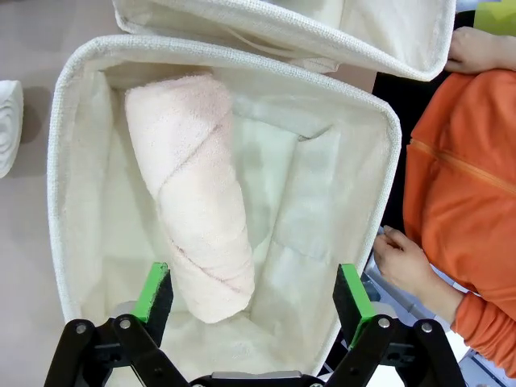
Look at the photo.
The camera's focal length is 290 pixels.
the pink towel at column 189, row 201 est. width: 0.06 m
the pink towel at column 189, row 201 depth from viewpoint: 0.20 m
